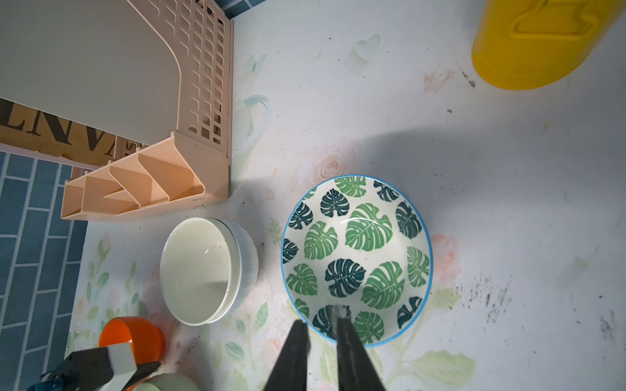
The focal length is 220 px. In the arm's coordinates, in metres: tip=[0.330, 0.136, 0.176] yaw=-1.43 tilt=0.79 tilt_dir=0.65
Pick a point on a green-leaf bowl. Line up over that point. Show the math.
Green-leaf bowl: at (355, 253)
Going straight down, the gripper lands at: (375, 287)
Offset right in the image ≈ -0.020 m
Offset up in the image ≈ 0.028 m
Image right, in the arm's axes = (cos(yaw), sin(yaw)) = (cos(-1.43), sin(-1.43)) = (0.140, -0.990)
Image up, in the arm's axes = (-sin(yaw), cos(yaw)) = (0.990, 0.140)
Move = offset right * image right + offset up * image up = -0.020 * (0.140, -0.990) + 0.028 * (0.990, 0.140) = (0.025, 0.024) m
New position = tip + move = (0.330, 0.136) + (0.025, 0.024) = (0.355, 0.160) m
Length of the move = sqrt(0.025^2 + 0.024^2) = 0.035 m
Lined up already (within 0.02 m)? 0.035 >= 0.02, so no
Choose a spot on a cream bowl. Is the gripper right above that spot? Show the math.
Cream bowl: at (196, 270)
Going straight down, the gripper lands at: (375, 287)
Offset right in the image ≈ -0.237 m
Offset up in the image ≈ 0.005 m
Image right, in the arm's axes = (cos(yaw), sin(yaw)) = (cos(-1.43), sin(-1.43)) = (0.140, -0.990)
Image up, in the arm's axes = (-sin(yaw), cos(yaw)) = (0.990, 0.140)
Move = offset right * image right + offset up * image up = -0.237 * (0.140, -0.990) + 0.005 * (0.990, 0.140) = (-0.028, 0.235) m
New position = tip + move = (0.330, 0.136) + (-0.028, 0.235) = (0.302, 0.371) m
Length of the move = sqrt((-0.028)^2 + 0.235^2) = 0.237 m
Lined up (within 0.02 m)? 0.237 >= 0.02, so no
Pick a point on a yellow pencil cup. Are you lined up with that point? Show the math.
Yellow pencil cup: at (542, 44)
Going straight down, the gripper lands at: (375, 287)
Offset right in the image ≈ 0.137 m
Offset up in the image ≈ 0.177 m
Image right, in the arm's axes = (cos(yaw), sin(yaw)) = (cos(-1.43), sin(-1.43)) = (0.140, -0.990)
Image up, in the arm's axes = (-sin(yaw), cos(yaw)) = (0.990, 0.140)
Move = offset right * image right + offset up * image up = 0.137 * (0.140, -0.990) + 0.177 * (0.990, 0.140) = (0.194, -0.111) m
New position = tip + move = (0.330, 0.136) + (0.194, -0.111) = (0.524, 0.025) m
Length of the move = sqrt(0.194^2 + (-0.111)^2) = 0.224 m
Lined up (within 0.02 m)? 0.224 >= 0.02, so no
